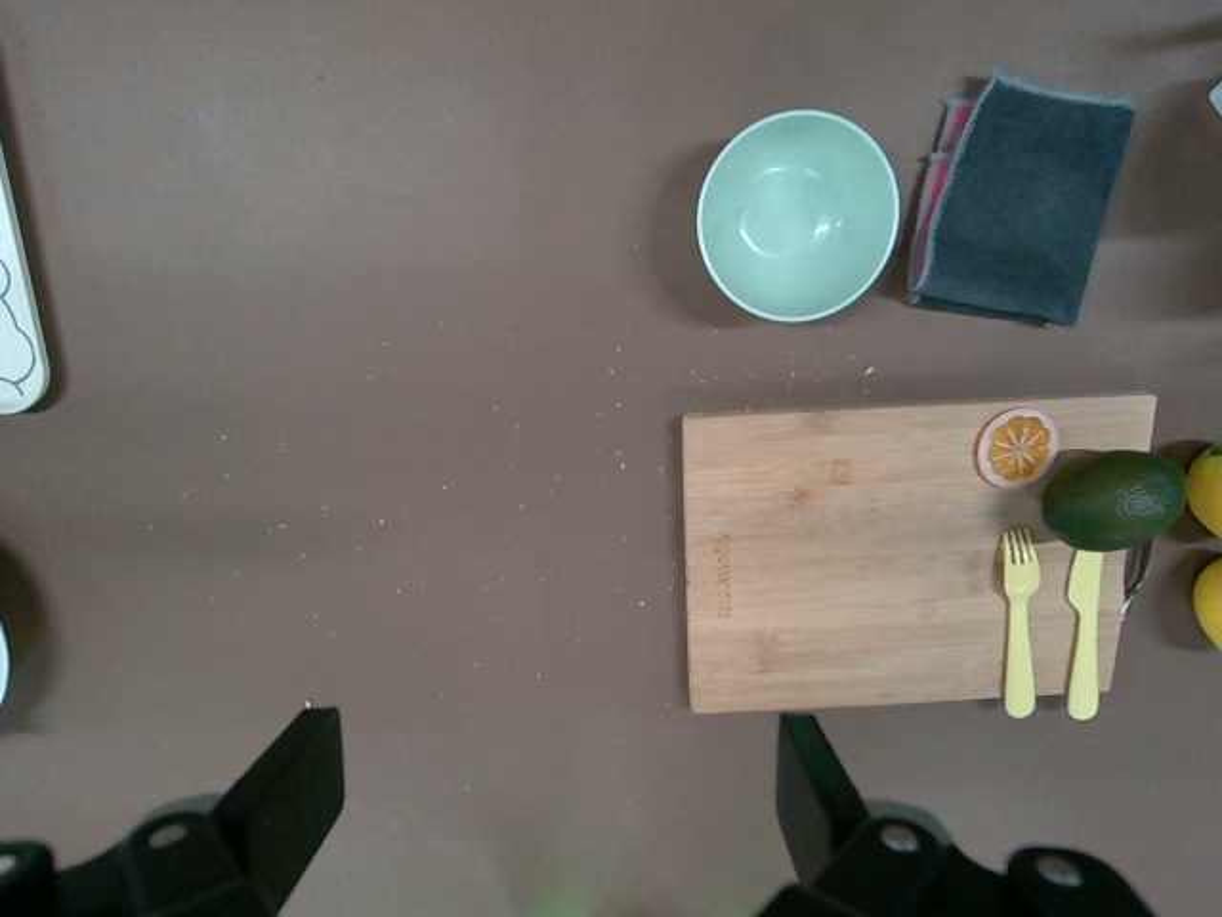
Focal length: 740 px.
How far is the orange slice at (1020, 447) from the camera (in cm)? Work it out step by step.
Real size: about 5.8 cm
Edges: (976, 447), (1058, 447)
Apparent size = 1058 - 976 = 82 px
Distance from the camera = focal length * real size / apparent size = 740 * 5.8 / 82 = 52.3 cm
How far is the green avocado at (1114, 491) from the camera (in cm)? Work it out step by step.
Real size: about 6.4 cm
Edges: (1114, 451), (1114, 549)
Apparent size = 549 - 451 = 98 px
Distance from the camera = focal length * real size / apparent size = 740 * 6.4 / 98 = 48.3 cm
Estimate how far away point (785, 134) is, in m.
0.43
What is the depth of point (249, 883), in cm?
9.0
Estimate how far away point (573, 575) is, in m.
0.56
